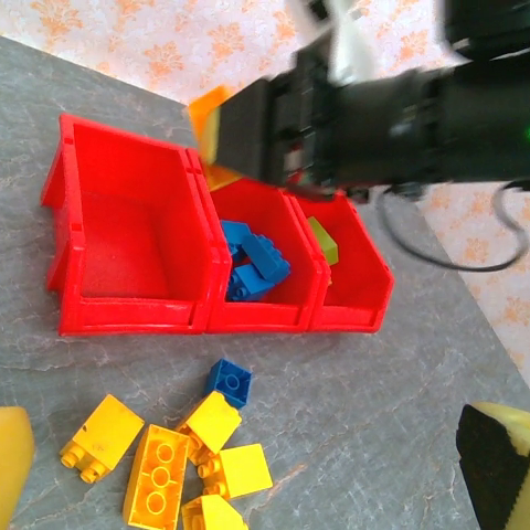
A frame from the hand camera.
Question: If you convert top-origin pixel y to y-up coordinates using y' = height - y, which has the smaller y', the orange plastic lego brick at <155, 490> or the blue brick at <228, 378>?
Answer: the orange plastic lego brick

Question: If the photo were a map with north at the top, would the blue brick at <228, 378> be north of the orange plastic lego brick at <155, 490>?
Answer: yes

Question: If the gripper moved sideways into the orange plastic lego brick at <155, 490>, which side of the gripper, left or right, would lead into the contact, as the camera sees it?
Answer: left

